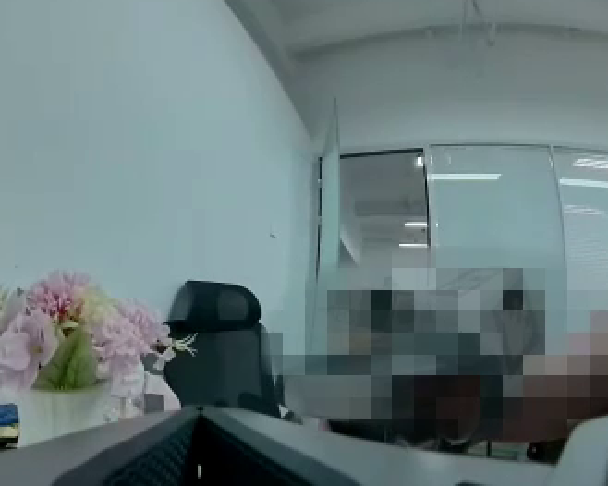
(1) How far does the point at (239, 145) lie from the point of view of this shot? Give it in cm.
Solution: Around 125.2 cm
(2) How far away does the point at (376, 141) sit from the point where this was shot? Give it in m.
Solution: Around 2.634 m
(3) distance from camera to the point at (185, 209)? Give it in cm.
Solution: Around 87.3 cm
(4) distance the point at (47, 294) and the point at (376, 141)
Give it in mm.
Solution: Around 2812 mm
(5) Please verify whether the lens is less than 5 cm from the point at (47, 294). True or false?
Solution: False
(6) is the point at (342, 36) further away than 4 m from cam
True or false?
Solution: False
